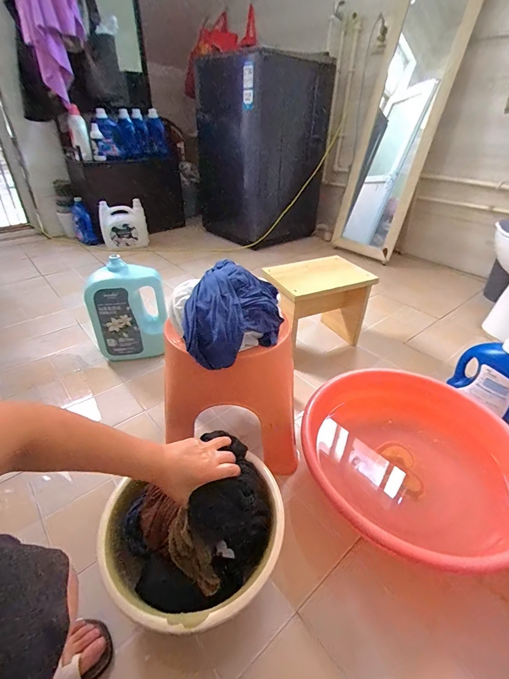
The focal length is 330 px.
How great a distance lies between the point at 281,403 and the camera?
27.86 inches

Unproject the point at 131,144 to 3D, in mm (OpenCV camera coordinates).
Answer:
(-760, -1205, 2028)

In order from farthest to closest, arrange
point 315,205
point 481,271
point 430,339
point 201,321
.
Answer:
1. point 315,205
2. point 481,271
3. point 430,339
4. point 201,321

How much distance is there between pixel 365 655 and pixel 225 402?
1.676 feet

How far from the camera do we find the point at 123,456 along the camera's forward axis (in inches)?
17.01

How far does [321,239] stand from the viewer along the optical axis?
2153mm

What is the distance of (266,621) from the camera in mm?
553

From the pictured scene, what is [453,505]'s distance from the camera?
699 mm

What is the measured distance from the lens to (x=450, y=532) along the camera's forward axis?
66.6 centimetres

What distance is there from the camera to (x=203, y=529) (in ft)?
1.791

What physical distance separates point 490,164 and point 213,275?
1696 millimetres

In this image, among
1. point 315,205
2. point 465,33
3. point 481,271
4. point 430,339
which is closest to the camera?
point 430,339

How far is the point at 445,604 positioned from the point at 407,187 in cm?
183.9

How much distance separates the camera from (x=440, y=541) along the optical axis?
661mm

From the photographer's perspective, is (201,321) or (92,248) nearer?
(201,321)

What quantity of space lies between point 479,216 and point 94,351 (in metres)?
1.938

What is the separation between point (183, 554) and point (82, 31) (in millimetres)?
2266

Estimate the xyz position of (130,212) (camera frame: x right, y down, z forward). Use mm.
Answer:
(-738, -753, 1949)

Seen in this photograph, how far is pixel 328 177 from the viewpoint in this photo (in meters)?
2.173

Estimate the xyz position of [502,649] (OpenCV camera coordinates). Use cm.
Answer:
(42.3, 52.8, 56.1)

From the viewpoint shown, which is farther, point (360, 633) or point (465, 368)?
point (465, 368)

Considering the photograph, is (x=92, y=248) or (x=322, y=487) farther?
(x=92, y=248)

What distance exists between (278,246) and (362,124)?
32.17 inches
